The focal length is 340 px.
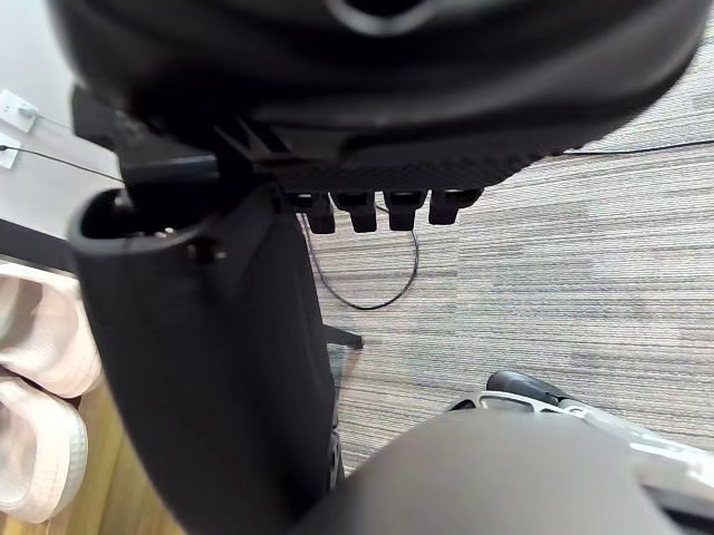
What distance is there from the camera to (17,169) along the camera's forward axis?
87.6 cm

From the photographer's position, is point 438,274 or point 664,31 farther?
point 438,274

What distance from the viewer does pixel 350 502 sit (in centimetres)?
7.0

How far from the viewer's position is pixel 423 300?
64.9cm

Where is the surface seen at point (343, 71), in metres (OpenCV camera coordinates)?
(-0.002, -0.025, 0.042)

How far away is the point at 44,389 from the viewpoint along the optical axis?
25.3 centimetres

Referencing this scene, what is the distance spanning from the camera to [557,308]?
1.782 ft

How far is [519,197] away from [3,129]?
1.267 m

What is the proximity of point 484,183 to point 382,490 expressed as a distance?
7.1 cm

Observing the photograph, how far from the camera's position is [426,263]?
2.194 feet

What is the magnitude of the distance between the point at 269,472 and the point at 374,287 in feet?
2.148

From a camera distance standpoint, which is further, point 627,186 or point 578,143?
point 627,186

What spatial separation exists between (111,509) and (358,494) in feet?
1.138

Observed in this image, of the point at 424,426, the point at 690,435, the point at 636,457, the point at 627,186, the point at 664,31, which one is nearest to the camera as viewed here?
the point at 664,31

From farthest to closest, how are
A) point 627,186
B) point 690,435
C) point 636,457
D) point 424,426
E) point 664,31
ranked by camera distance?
point 627,186
point 690,435
point 636,457
point 424,426
point 664,31

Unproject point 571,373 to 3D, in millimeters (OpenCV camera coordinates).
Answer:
(319, 155, 509)

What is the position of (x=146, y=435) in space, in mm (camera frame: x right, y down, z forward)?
(-28, 22, 44)

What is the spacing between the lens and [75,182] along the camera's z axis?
1.000 metres

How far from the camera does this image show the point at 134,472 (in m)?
0.318

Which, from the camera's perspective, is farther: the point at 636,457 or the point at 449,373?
the point at 449,373

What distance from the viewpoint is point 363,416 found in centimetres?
63.4

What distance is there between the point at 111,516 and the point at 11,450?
0.106m

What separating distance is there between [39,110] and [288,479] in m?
1.332
